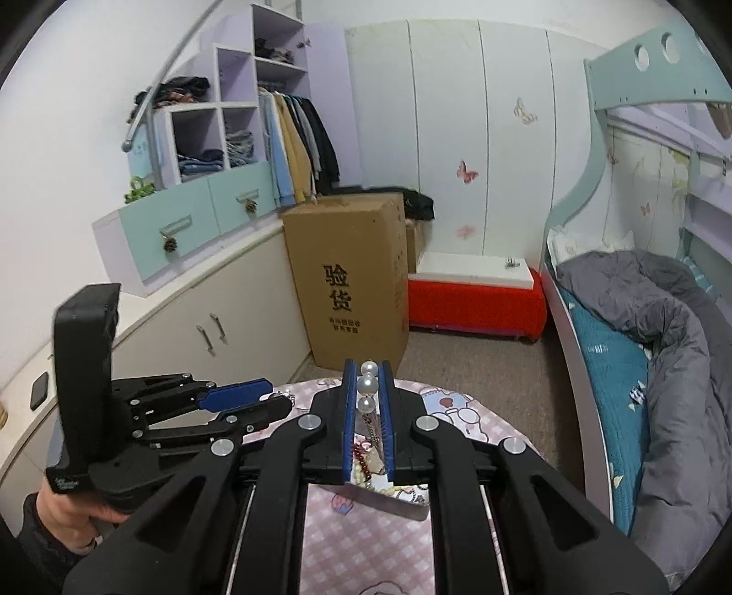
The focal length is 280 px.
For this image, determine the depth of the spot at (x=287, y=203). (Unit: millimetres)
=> roughly 1209mm
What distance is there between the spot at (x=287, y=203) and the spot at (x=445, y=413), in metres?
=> roughly 1.135m
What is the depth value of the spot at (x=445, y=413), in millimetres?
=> roughly 362mm
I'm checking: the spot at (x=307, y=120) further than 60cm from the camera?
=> yes
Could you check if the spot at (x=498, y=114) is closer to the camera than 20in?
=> no
